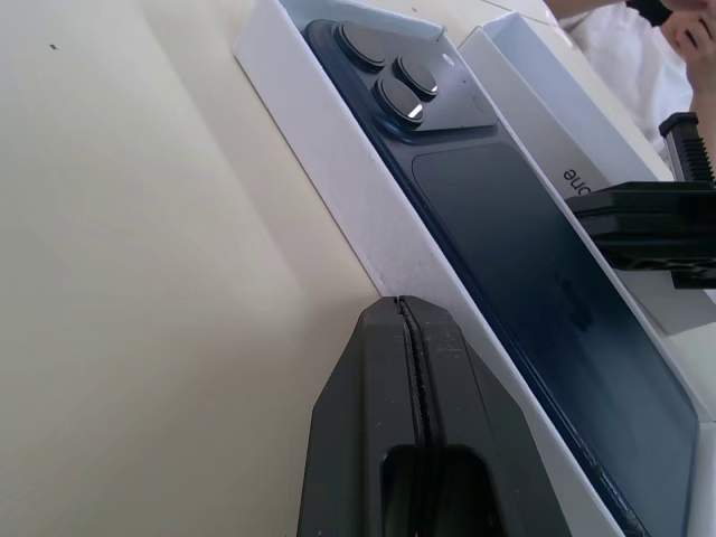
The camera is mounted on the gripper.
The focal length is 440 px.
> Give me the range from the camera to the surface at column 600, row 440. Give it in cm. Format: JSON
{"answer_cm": 9.6}
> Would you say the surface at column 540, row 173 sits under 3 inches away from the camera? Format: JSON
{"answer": false}
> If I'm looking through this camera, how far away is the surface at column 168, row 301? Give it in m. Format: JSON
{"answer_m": 0.084}
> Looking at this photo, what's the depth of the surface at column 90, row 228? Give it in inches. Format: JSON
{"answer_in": 3.2}
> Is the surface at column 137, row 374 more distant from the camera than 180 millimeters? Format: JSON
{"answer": false}
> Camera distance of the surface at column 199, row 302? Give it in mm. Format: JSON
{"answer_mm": 87}
